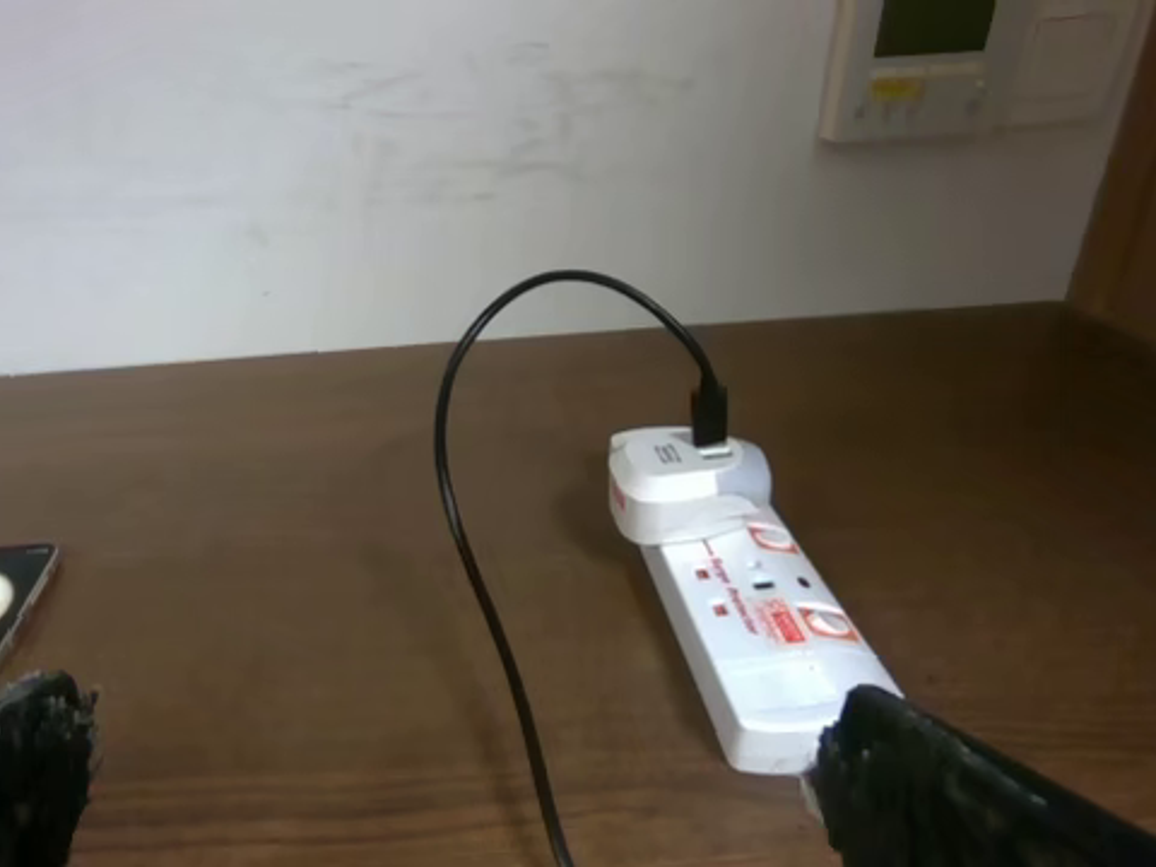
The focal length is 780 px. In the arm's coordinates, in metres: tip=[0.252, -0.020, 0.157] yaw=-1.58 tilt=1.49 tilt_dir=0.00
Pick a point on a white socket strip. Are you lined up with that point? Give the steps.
White socket strip: at (759, 612)
Going straight down, the gripper lands: below the picture
Error right in the picture ~ 0.108 m
Error up in the picture ~ 0.173 m
Picture right, in the arm's axes = (cos(yaw), sin(yaw)) = (cos(-1.58), sin(-1.58)) = (-0.009, -1.000)
Picture up, in the arm's axes = (-sin(yaw), cos(yaw)) = (1.000, -0.009)
Move = error right * picture right + error up * picture up = 0.108 * (-0.009, -1.000) + 0.173 * (1.000, -0.009) = (0.172, -0.110) m
Target = tip + move = (0.252, -0.020) + (0.172, -0.110) = (0.424, -0.130) m
Distance to move = sqrt(0.172**2 + (-0.110)**2) = 0.204 m
Lined up (within 0.02 m)? 0.204 >= 0.02, so no
